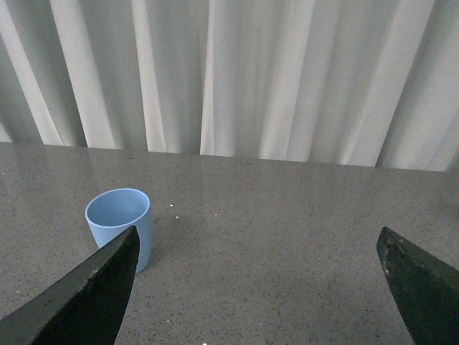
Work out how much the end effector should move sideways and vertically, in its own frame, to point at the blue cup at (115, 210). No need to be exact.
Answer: left by 17cm, down by 17cm
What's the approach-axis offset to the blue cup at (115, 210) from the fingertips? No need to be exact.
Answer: ~24cm
